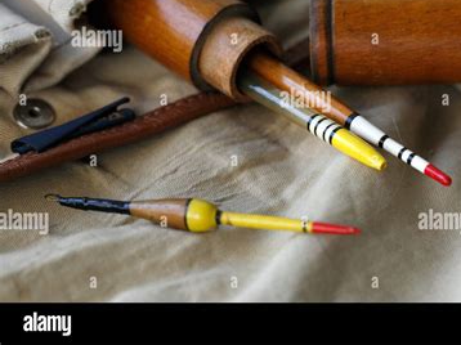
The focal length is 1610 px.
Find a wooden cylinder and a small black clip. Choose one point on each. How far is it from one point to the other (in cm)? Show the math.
Wooden cylinder: at (452, 32), depth ~ 58.1 cm
Small black clip: at (75, 128), depth ~ 57.8 cm
Gap in the image plane ~ 14.0 cm
Depth gap = 58.1 - 57.8 = 0.3 cm
Total distance = sqrt(gap in the image plane**2 + depth gap**2) = sqrt(14.0**2 + 0.3**2) = 14.0 cm
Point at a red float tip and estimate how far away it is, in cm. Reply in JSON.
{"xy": [334, 229], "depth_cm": 52.8}
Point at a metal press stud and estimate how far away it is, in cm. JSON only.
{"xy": [34, 113], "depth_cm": 59.1}
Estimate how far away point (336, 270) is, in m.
0.52
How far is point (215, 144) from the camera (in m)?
0.58
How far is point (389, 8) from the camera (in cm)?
58.5
